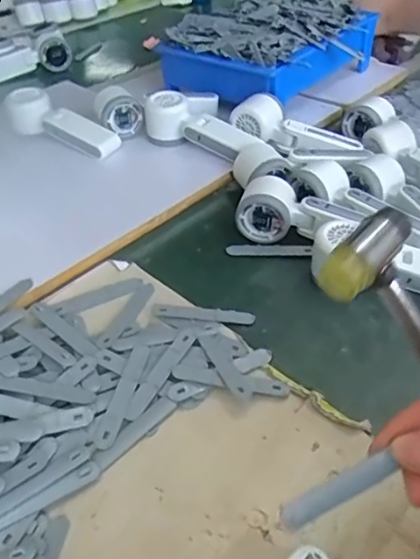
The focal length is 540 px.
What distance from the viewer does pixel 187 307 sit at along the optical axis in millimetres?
508

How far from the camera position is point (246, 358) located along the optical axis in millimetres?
459

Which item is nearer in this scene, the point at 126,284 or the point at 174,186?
the point at 126,284

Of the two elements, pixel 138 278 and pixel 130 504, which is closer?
pixel 130 504

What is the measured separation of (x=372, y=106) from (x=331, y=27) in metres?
0.150

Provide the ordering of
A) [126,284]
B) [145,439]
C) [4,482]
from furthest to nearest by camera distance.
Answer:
[126,284], [145,439], [4,482]

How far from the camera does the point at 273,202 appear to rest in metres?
0.548

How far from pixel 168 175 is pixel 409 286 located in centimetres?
34.6

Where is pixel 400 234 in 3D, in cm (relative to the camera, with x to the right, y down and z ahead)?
(9.6, -2.3, 27.0)

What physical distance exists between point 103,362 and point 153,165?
1.108ft

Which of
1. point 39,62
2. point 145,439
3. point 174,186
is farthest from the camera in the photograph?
point 39,62

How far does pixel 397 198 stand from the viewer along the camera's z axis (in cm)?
56.9

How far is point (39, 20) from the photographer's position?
1.108 meters

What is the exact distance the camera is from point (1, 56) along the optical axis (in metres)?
0.907

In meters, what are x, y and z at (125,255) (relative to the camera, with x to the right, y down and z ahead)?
(-0.088, -0.025, 0.566)

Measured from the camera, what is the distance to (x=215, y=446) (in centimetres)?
40.3

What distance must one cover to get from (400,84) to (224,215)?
1.441 feet

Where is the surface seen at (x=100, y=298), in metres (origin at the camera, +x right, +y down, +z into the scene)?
(-0.105, 0.018, 0.519)

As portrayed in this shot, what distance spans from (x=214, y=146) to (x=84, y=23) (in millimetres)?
682

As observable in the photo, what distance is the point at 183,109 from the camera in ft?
2.238

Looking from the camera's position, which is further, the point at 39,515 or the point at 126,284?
the point at 126,284

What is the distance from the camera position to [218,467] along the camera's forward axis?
39.1cm
